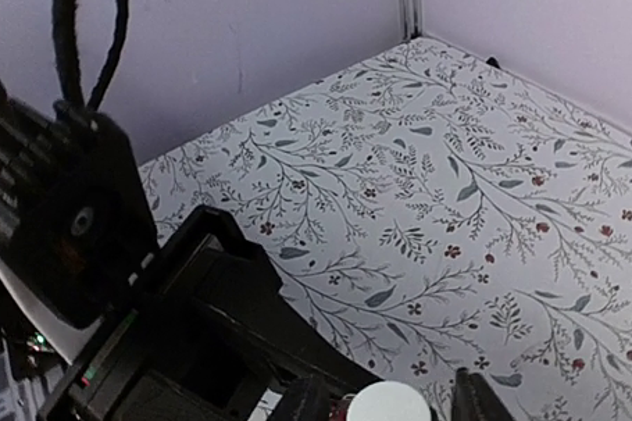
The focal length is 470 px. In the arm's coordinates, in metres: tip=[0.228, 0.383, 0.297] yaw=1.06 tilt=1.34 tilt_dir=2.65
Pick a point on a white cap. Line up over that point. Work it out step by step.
White cap: at (389, 416)
Going straight down, the gripper lands at: (387, 394)
Gap right in the picture: about 0.001 m
Gap up in the picture: about -0.011 m
Picture right, in the arm's axes = (cos(yaw), sin(yaw)) = (cos(1.06), sin(1.06)) = (0.489, 0.872)
Picture up, in the arm's axes = (-sin(yaw), cos(yaw)) = (-0.872, 0.489)
Move = gap right * picture right + gap up * picture up = 0.001 * (0.489, 0.872) + (-0.011) * (-0.872, 0.489) = (0.010, -0.005) m
New position = tip + move = (0.228, 0.383) + (0.010, -0.005) = (0.238, 0.378) m
Length of the move = sqrt(0.010^2 + (-0.005)^2) = 0.011 m
Lined up before moving (within 0.02 m)? 0.011 < 0.02, so yes
